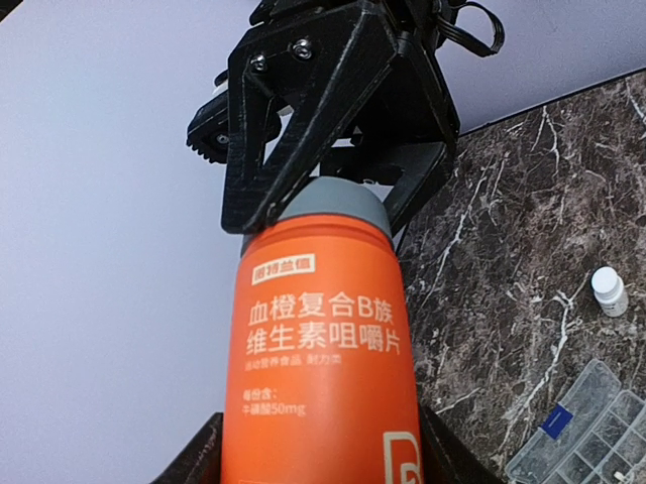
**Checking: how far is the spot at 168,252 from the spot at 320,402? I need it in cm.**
about 51.3 cm

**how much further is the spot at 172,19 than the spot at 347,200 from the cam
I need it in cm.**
about 44.5 cm

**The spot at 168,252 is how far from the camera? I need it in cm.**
about 52.1 cm

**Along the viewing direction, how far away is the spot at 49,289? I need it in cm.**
about 42.4 cm

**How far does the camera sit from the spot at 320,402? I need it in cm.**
about 6.5 cm

